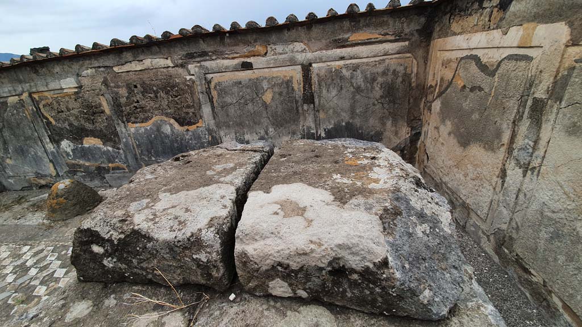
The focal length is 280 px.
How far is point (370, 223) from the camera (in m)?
0.79
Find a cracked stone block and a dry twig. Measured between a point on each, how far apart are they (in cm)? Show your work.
Cracked stone block: at (349, 231), depth ≈ 77.4 cm
Dry twig: at (166, 305), depth ≈ 87.9 cm
Offset across the image ≈ 60.4 cm
Depth offset = 87.9 − 77.4 = 10.5 cm
Distance = √(offset across the image² + depth offset²) = √(60.4² + 10.5²) = 61.3 cm
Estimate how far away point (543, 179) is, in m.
1.11
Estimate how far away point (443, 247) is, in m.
0.81
